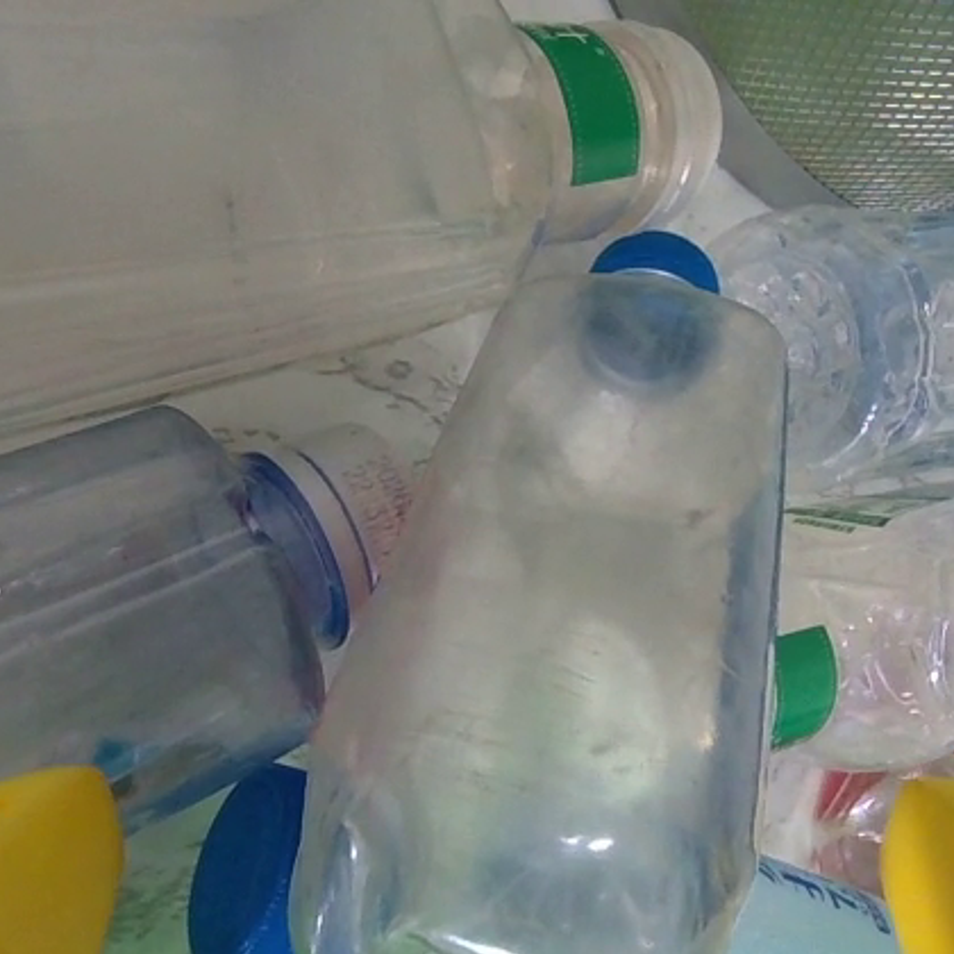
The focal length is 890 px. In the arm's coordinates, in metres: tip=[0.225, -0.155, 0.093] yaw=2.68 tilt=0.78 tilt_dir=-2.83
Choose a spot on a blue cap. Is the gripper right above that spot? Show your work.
Blue cap: pixel (250, 875)
Where the gripper would land: (241, 701)
Gap right in the picture ≈ -0.010 m
Gap up in the picture ≈ -0.020 m
Picture right, in the arm's axes = (cos(yaw), sin(yaw)) = (cos(2.68), sin(2.68)) = (-0.895, 0.445)
Picture up, in the arm's axes = (-sin(yaw), cos(yaw)) = (-0.445, -0.895)
Move = gap right · picture right + gap up · picture up = -0.010 · (-0.895, 0.445) + (-0.020) · (-0.445, -0.895) = (0.018, 0.013) m
Target = tip + move = (0.225, -0.155) + (0.018, 0.013) = (0.243, -0.142) m
Distance to move = √(0.018² + 0.013²) = 0.022 m
Lined up (within 0.02 m)? 0.022 ≥ 0.02, so no
